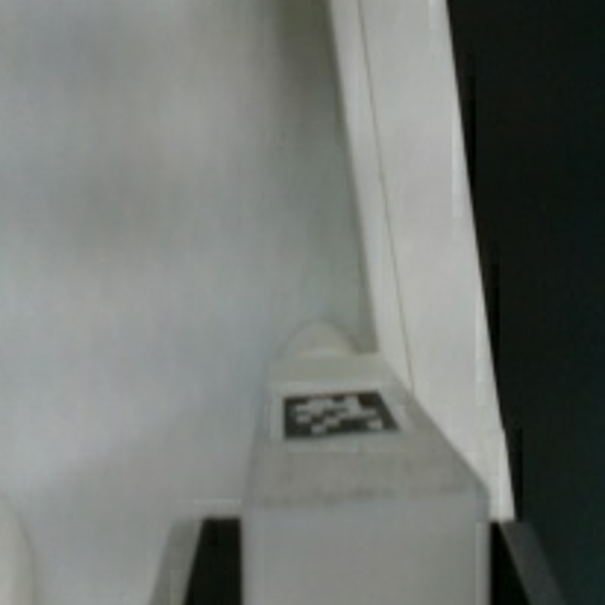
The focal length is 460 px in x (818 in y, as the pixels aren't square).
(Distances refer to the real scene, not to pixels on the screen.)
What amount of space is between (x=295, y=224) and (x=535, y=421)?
0.277ft

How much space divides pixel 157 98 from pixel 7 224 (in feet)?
0.177

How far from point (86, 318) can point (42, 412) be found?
0.077ft

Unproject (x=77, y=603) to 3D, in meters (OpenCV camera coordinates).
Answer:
(-0.076, 0.057, 0.159)

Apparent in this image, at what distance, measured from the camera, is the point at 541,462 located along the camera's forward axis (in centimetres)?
14.7

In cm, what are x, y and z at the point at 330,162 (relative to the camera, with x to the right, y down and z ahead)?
(0.9, -2.5, 14.5)

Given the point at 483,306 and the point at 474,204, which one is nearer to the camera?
the point at 483,306

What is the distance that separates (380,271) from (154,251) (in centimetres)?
7.4

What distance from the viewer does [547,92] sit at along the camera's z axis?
0.458 feet

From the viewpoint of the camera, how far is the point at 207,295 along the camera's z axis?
5.90 inches

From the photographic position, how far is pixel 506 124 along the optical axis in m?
0.141

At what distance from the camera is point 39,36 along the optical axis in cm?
14.7

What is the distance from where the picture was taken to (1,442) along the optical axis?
0.515 ft

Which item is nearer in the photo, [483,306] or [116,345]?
[483,306]

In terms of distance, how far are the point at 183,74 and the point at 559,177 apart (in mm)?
117

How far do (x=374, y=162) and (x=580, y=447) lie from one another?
89 mm

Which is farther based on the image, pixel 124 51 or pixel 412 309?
pixel 124 51

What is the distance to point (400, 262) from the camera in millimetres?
119

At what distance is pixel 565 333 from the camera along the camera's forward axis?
144 mm

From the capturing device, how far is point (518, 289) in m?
0.144

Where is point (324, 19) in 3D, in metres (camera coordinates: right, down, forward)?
(0.007, -0.049, 0.142)
